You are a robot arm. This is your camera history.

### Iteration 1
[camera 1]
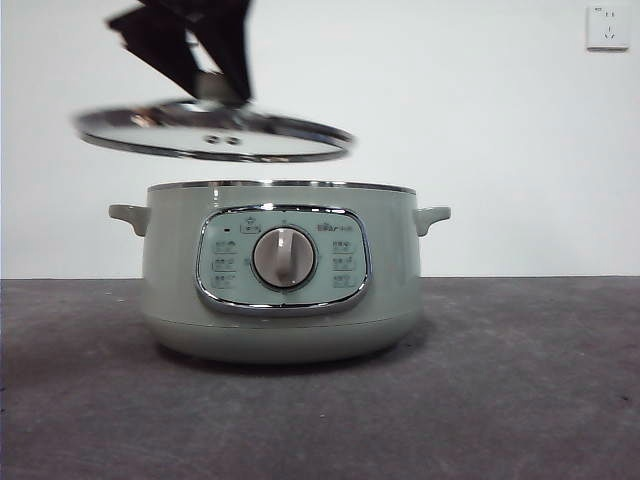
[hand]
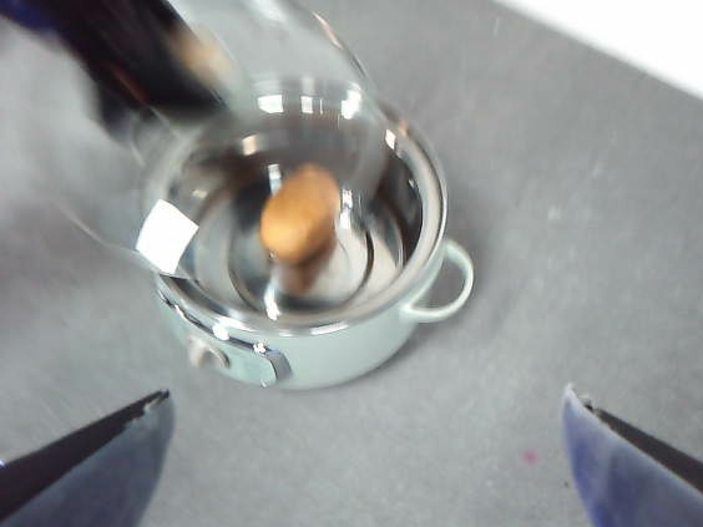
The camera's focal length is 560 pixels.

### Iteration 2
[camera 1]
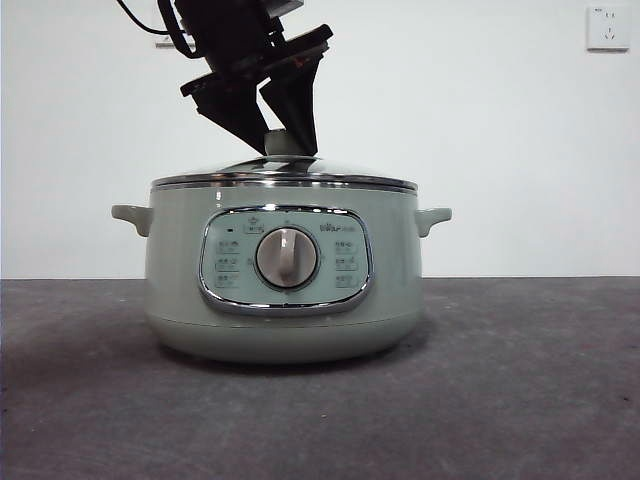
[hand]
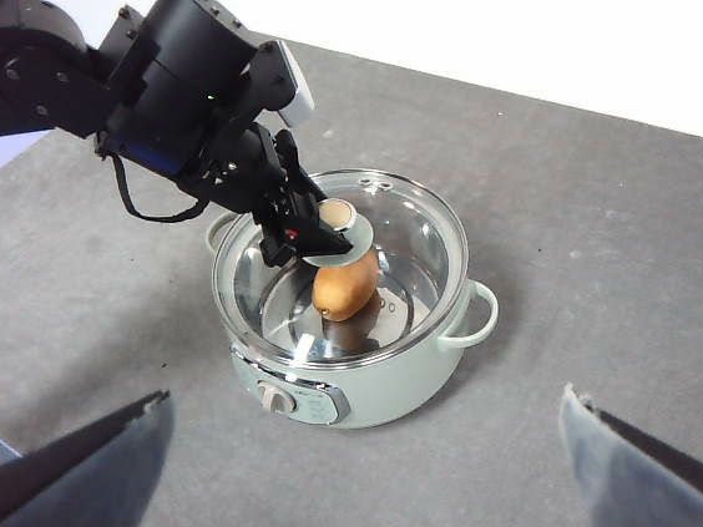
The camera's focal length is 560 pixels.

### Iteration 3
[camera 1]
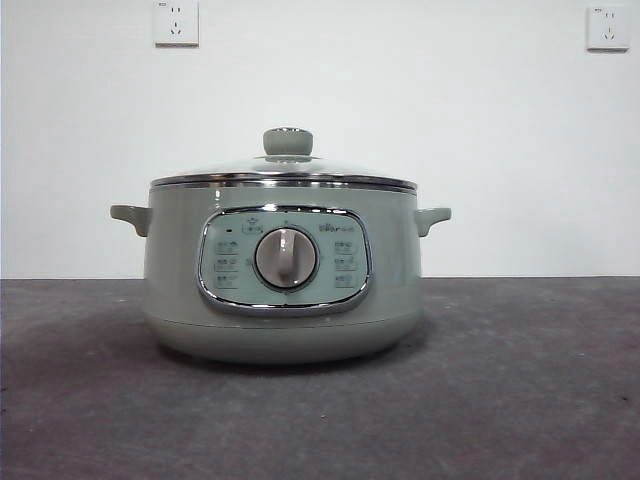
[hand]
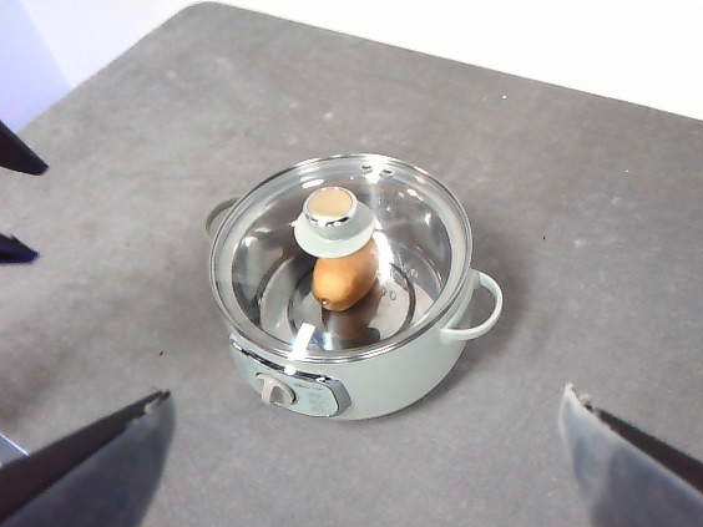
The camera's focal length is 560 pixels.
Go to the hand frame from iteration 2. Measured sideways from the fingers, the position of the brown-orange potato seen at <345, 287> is 3 centimeters to the left.
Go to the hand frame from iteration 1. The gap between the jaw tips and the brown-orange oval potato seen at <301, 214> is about 35 centimeters.
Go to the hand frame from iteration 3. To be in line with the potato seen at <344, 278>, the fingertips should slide 3 centimeters to the left.
